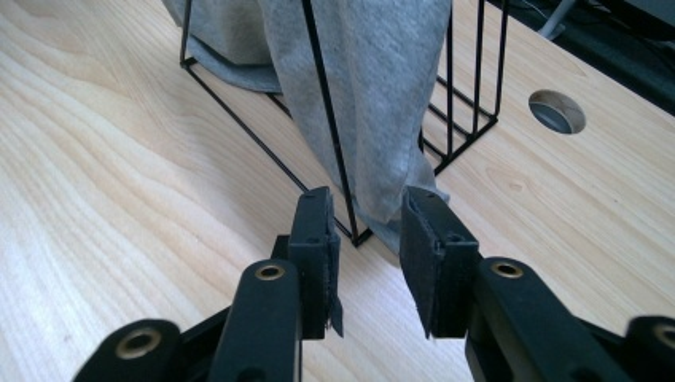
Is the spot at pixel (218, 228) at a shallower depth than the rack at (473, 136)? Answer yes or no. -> yes
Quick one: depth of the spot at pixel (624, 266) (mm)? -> It's about 225 mm away.
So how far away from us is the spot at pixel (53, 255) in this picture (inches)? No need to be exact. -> Approximately 7 in.
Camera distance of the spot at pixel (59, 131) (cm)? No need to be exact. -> Roughly 22 cm.
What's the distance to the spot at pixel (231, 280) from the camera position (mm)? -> Roughly 190 mm from the viewpoint.
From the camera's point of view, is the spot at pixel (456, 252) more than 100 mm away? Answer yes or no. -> no
